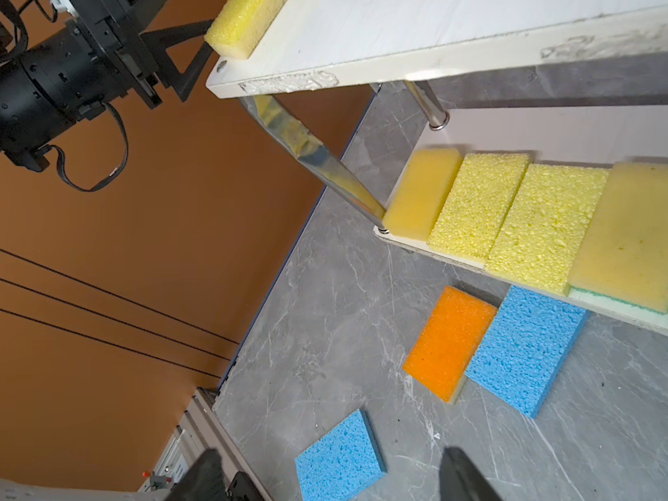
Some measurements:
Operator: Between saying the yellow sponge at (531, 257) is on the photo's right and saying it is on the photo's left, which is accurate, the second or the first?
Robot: the first
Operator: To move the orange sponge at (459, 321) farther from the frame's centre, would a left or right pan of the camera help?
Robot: left
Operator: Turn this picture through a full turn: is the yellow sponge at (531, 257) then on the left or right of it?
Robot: right
